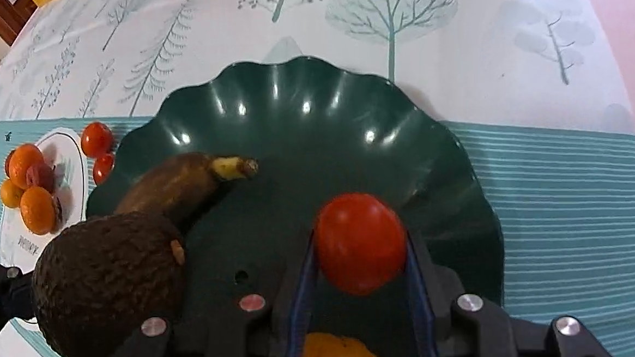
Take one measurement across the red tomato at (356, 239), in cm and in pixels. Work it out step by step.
Real size ≈ 3.4 cm
Opposite edges: (331, 201), (386, 283)
Apparent size = √((386 − 331)² + (283 − 201)²) = 99 px
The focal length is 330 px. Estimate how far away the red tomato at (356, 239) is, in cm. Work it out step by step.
Depth = focal length × real size / apparent size = 330 × 3.4 / 99 = 11.3 cm
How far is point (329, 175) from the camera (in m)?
0.17
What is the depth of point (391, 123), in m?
0.17
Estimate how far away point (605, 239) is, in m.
0.14
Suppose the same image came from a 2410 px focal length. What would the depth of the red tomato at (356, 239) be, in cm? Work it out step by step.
Depth = focal length × real size / apparent size = 2410 × 3.4 / 99 = 82.8 cm
